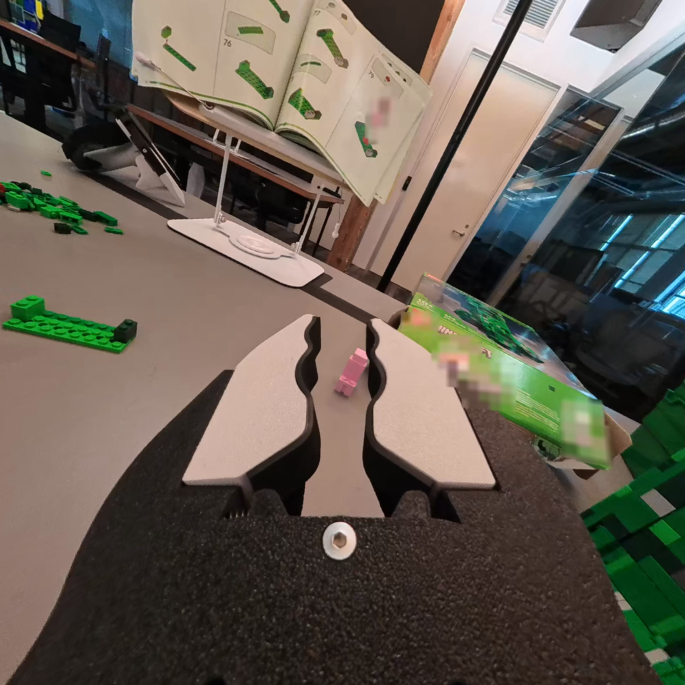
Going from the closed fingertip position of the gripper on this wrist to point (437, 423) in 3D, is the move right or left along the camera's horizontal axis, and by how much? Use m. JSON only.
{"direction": "right", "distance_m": 0.025}

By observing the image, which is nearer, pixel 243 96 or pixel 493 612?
pixel 493 612

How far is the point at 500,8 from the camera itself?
8.601ft

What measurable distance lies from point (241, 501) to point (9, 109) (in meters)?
4.617

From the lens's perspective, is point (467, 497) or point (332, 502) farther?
point (332, 502)

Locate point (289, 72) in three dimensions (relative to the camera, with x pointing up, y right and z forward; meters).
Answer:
(0.345, -0.067, 0.368)

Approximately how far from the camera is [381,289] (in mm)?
1610

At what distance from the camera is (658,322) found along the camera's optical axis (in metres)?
3.006

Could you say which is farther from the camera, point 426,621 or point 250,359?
point 250,359

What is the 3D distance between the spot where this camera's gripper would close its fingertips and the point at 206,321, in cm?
18.3

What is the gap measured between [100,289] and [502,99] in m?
3.991

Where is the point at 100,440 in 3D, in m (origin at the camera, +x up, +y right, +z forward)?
(-0.051, -0.127, 0.150)

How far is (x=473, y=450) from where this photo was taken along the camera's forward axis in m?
0.069

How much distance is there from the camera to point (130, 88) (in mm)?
3902

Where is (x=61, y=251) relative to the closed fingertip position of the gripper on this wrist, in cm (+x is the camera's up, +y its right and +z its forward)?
(7.6, -26.5, 12.8)

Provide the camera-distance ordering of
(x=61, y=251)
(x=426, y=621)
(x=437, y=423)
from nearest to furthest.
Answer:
(x=426, y=621), (x=437, y=423), (x=61, y=251)

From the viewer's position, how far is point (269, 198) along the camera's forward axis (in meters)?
1.654

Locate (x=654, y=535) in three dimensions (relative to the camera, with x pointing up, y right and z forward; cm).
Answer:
(-9.2, 14.8, 13.6)

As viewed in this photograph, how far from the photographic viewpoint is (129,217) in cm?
39.6

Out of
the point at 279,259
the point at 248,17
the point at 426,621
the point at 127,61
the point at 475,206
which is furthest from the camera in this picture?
the point at 127,61

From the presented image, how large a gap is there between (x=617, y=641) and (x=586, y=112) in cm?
431.7

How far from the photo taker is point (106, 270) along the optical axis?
27.4cm

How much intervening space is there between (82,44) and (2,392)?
3.935 m

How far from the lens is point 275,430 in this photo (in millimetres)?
73

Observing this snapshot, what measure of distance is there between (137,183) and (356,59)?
39.7 cm

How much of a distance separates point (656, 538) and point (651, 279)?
4.864m

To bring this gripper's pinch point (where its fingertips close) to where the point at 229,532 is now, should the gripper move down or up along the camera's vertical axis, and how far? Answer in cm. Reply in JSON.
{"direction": "down", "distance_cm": 4.3}
